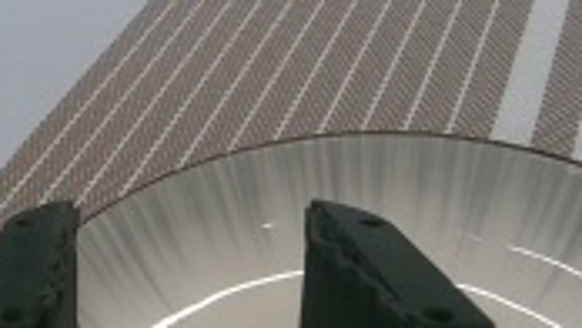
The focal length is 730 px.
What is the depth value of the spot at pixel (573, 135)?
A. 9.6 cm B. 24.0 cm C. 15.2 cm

B. 24.0 cm

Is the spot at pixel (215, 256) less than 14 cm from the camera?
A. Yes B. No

B. No

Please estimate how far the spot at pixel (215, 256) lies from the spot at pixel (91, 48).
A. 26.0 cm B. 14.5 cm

B. 14.5 cm

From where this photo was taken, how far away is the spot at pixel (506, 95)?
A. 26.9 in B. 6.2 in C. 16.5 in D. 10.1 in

D. 10.1 in

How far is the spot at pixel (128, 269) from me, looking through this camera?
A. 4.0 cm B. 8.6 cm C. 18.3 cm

C. 18.3 cm

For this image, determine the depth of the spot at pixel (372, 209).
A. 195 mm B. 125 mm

A. 195 mm

